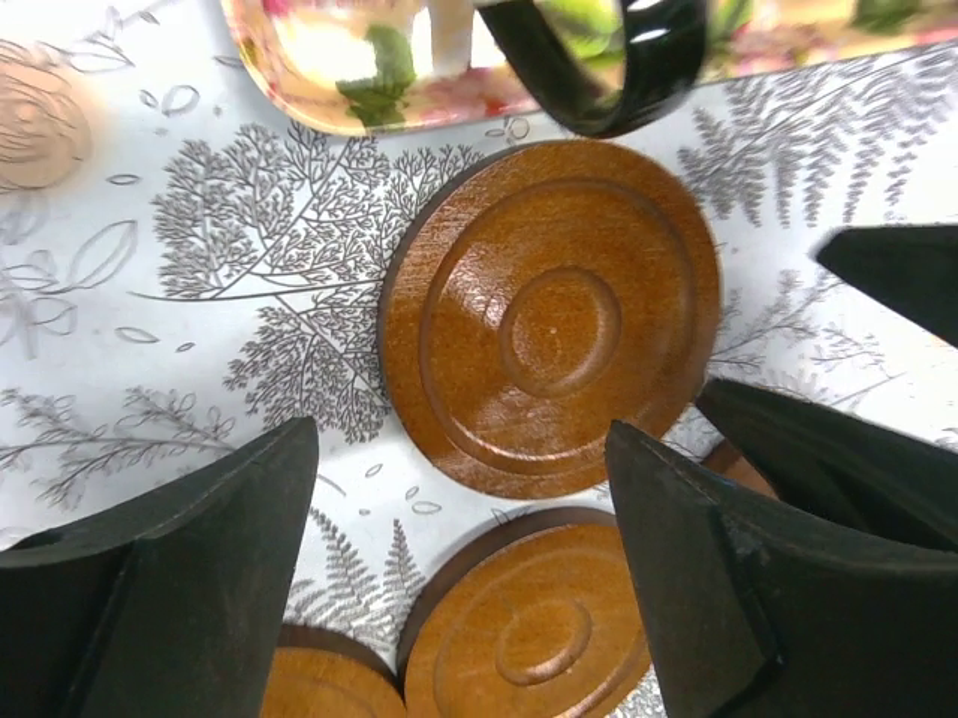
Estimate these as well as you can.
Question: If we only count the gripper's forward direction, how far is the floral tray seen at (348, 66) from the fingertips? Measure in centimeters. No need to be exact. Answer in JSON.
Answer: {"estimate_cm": 6}

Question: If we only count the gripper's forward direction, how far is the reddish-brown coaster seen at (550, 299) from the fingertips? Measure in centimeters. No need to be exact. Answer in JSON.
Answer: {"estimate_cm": 5}

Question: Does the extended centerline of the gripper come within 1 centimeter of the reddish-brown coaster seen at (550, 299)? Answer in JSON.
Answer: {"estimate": false}

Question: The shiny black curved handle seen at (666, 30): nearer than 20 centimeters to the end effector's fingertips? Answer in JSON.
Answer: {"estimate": true}

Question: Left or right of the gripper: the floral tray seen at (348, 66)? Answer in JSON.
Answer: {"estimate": "left"}

